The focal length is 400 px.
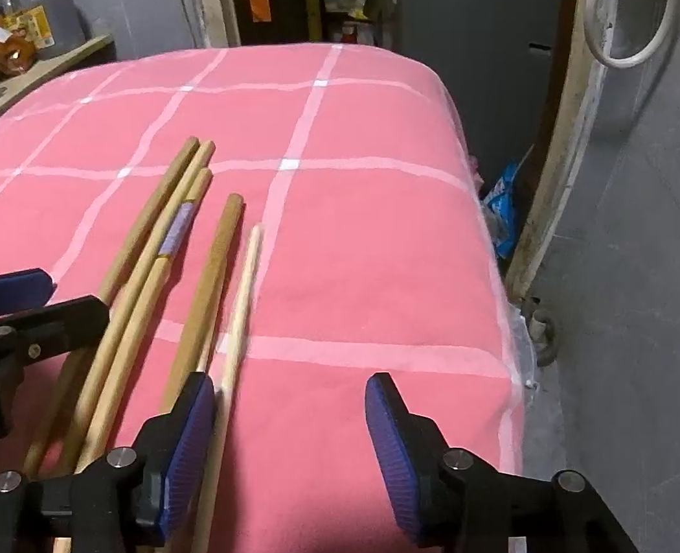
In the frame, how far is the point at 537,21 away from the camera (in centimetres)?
80.7

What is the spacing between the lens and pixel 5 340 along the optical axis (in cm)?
8.6

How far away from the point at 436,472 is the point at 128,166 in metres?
0.233

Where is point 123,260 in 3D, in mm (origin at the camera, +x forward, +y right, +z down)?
(156, -94, -7)

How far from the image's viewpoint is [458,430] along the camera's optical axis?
4.55 inches

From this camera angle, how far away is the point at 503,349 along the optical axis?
139 millimetres

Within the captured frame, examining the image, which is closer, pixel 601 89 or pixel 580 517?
pixel 580 517

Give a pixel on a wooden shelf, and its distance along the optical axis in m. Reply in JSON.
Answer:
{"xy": [27, 83], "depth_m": 0.443}

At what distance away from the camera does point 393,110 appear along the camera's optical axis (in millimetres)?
239

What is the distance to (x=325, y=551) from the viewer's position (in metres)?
0.091

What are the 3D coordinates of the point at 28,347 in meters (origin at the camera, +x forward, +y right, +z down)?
(0.097, -0.098, 0.023)

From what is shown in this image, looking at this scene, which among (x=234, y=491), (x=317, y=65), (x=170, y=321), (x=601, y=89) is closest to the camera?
(x=234, y=491)

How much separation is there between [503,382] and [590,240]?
85.1 cm

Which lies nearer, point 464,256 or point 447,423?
point 447,423

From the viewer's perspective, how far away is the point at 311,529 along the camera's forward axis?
9.5 cm

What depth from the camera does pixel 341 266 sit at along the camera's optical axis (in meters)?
0.159

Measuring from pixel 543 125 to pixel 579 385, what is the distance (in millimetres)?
594

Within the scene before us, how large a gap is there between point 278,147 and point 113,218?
0.099 meters
